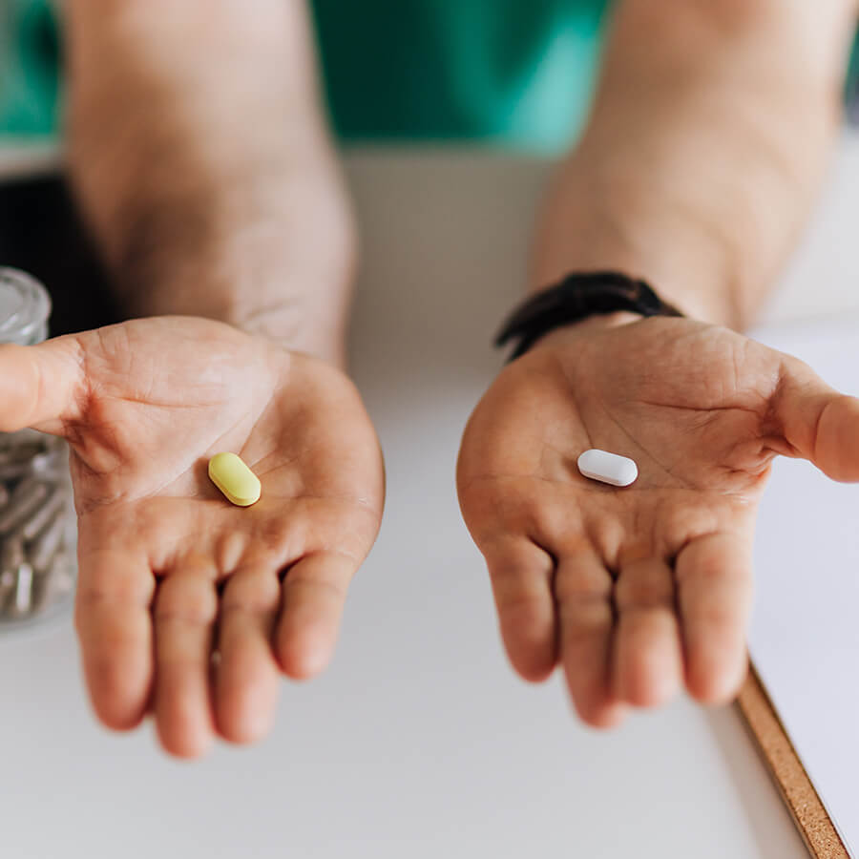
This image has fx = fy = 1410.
To grasp the white pill located at (607, 467), the gripper must open about 0.8 cm.
The segment joining the white pill located at (607, 467) and the yellow pill located at (235, 479) has a length of 10.4 cm.
Measured along its longest side, the yellow pill located at (235, 479) is about 1.7 cm.
The true width of the yellow pill located at (235, 479) is 1.0 cm.
